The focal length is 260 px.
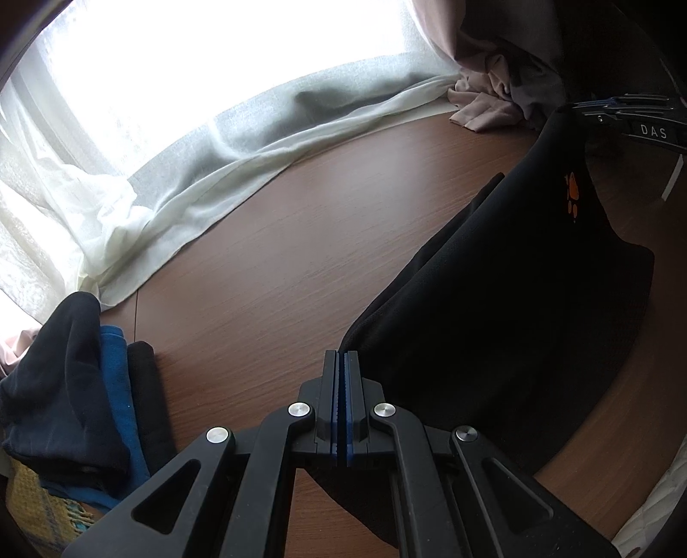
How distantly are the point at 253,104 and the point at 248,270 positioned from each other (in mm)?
286

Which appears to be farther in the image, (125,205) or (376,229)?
(125,205)

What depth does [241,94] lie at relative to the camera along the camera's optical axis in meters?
0.31

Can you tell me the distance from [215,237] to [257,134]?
0.19 metres

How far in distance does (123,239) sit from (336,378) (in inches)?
16.81

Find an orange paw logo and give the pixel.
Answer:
[572, 195]

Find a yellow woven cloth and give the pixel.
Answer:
(34, 515)

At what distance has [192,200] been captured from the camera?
0.35 m

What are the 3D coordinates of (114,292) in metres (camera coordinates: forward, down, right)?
(0.329, 0.006, -0.386)

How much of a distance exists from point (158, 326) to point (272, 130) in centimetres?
34.5

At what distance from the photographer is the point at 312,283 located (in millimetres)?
247

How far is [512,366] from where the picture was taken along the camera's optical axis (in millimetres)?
143

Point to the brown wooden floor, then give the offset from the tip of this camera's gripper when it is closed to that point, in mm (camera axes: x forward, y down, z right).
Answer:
(266, 257), offset (148, -70, -79)

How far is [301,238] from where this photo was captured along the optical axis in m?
0.28

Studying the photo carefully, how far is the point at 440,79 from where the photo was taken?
0.36 m

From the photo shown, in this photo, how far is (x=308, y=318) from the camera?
229 millimetres

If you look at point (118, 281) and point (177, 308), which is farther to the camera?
point (118, 281)

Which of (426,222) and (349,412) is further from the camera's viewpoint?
(426,222)

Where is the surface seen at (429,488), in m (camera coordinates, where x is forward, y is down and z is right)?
(0.046, 0.046, 0.021)

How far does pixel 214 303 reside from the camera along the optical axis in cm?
26.4
